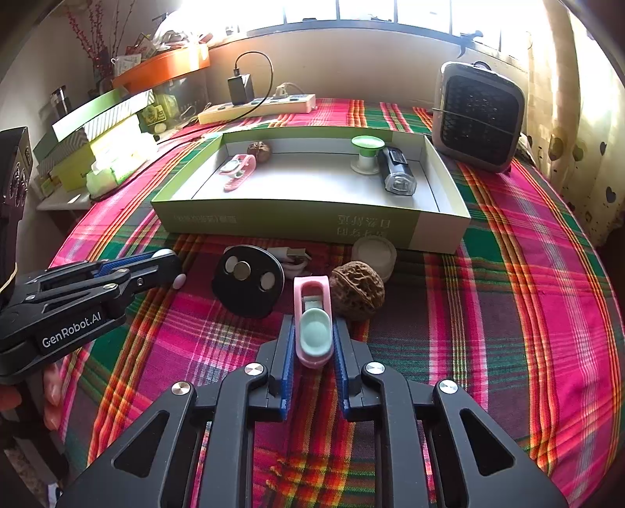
[INFO] width of the walnut @ (356, 290): 2.8cm
[INFO] farther of the dark heater @ (478, 104) and the power strip @ (289, 104): the power strip
[INFO] depth of the walnut @ (356, 290): 11.6cm
